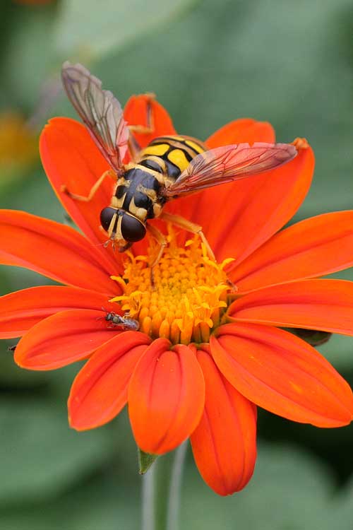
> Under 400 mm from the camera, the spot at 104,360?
Yes.
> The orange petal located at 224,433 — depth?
167 mm.
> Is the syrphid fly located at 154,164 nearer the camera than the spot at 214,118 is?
Yes.
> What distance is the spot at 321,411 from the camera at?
167 mm.
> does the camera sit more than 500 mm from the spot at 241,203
No.
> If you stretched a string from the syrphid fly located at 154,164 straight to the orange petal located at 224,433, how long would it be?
53 mm.
